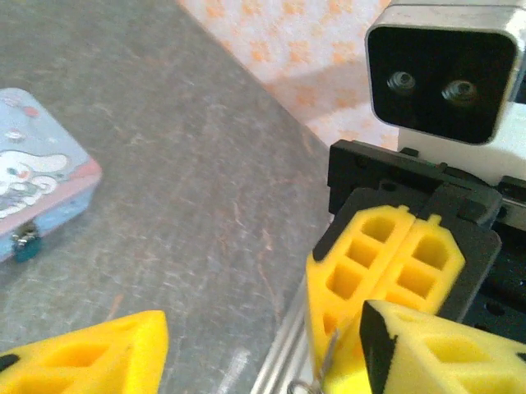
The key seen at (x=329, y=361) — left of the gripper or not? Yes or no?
no

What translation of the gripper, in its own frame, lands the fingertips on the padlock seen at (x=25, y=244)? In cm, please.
23 left, 10 down and 18 forward

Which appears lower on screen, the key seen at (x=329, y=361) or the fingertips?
the key seen at (x=329, y=361)

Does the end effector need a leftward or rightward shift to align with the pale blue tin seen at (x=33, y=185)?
left

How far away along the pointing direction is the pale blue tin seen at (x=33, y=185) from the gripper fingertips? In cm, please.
20

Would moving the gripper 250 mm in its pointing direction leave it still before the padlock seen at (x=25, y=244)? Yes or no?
no

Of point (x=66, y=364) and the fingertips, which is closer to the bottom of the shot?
point (x=66, y=364)

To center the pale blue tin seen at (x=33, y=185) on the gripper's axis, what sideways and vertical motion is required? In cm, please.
21 left and 5 down

